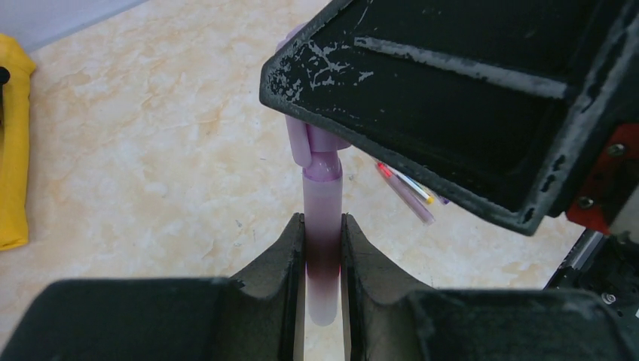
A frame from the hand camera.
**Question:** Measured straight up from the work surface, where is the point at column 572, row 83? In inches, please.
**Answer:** 14.0 in

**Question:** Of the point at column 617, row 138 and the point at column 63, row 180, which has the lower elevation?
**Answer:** the point at column 63, row 180

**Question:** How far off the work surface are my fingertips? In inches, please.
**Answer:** 9.6 in

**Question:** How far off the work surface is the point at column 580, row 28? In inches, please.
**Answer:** 14.1 in

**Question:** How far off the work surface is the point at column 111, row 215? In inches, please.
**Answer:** 0.0 in

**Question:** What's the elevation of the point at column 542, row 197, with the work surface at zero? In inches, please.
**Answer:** 13.6 in

